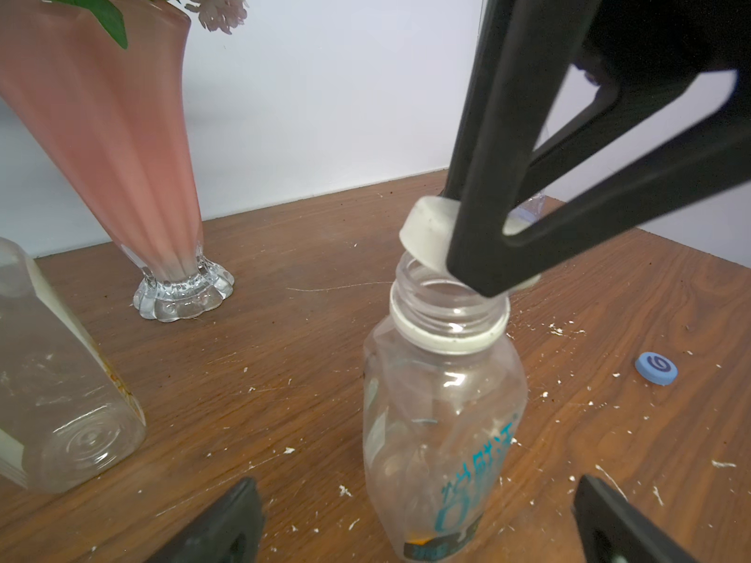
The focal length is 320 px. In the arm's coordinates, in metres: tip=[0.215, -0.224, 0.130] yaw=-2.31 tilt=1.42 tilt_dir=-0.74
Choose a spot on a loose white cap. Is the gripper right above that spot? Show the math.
Loose white cap: pixel (427, 232)
Spot straight below the gripper: below the image
Error right in the image ~ 0.001 m
Error up in the image ~ 0.032 m
Image right, in the arm's axes = (cos(yaw), sin(yaw)) = (cos(-2.31), sin(-2.31)) = (-0.674, -0.739)
Image up, in the arm's axes = (-sin(yaw), cos(yaw)) = (0.739, -0.674)
Move = error right * image right + error up * image up = 0.001 * (-0.674, -0.739) + 0.032 * (0.739, -0.674) = (0.023, -0.022) m
Goal = tip + move = (0.215, -0.224) + (0.023, -0.022) = (0.238, -0.246) m
Length of the move = sqrt(0.023**2 + (-0.022)**2) = 0.032 m
Lined up (within 0.02 m)? 0.032 >= 0.02, so no
